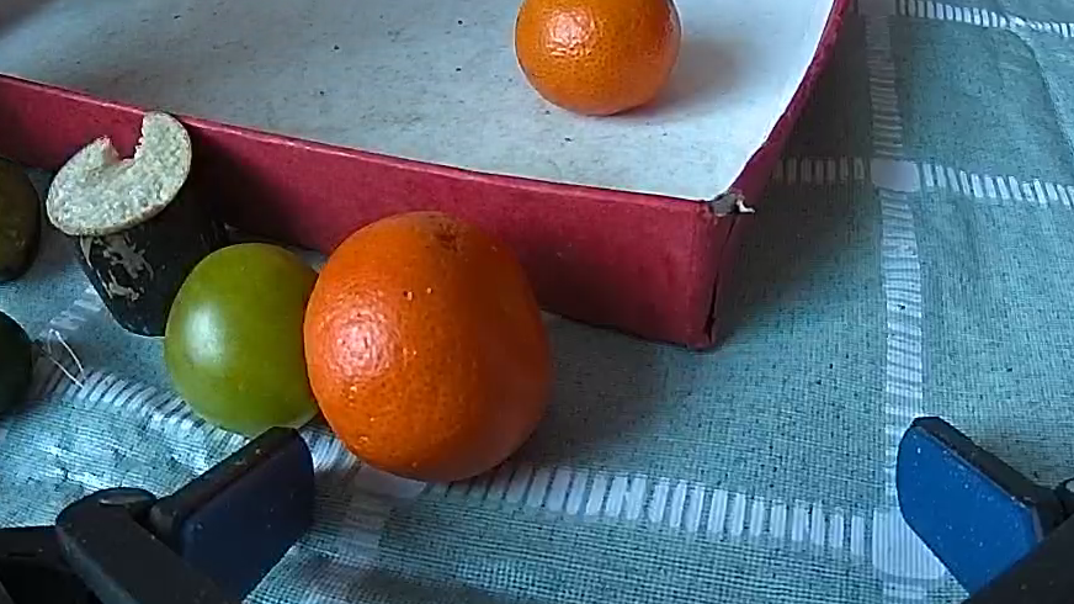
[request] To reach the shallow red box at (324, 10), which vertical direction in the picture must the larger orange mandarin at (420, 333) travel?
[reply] up
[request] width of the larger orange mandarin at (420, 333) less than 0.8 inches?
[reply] no
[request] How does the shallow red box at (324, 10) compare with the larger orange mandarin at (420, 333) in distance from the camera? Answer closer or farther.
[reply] farther
